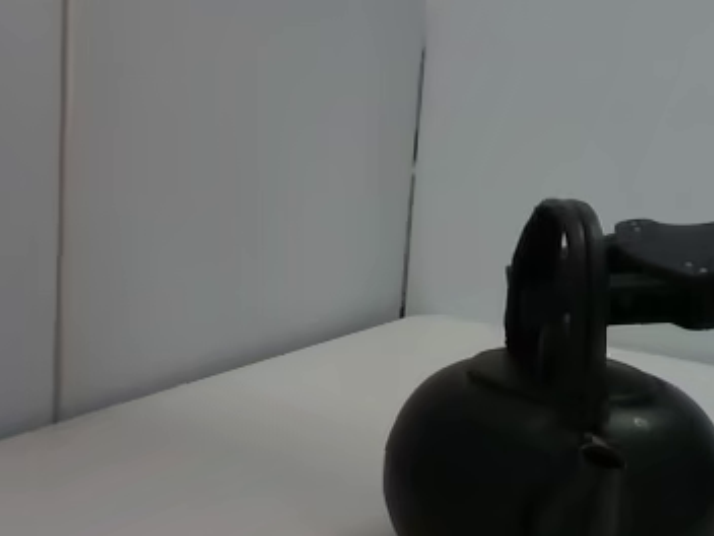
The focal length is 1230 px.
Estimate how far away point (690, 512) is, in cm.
44.0
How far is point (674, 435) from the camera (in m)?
0.447
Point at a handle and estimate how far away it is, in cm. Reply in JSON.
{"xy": [556, 279], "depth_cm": 45.4}
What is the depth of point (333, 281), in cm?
90.7
